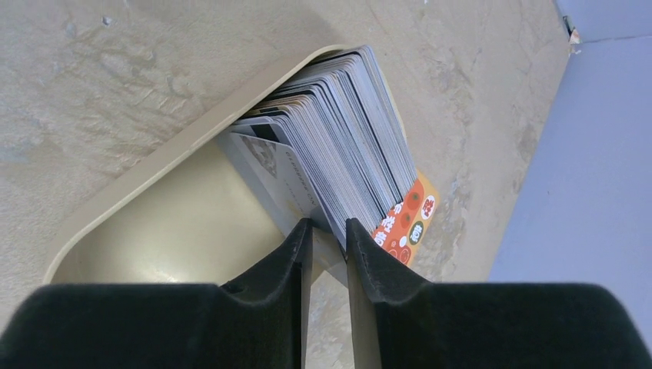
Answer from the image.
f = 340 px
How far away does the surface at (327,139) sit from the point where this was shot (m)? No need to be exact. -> Roughly 0.14 m from the viewpoint.
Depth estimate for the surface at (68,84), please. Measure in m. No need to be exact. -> I'd estimate 0.14 m.
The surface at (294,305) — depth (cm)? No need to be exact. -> Roughly 8 cm.
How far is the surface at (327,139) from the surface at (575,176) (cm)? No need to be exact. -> Best guess: 42 cm.
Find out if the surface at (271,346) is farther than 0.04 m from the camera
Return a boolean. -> True
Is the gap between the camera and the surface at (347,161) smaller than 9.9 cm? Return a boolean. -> False
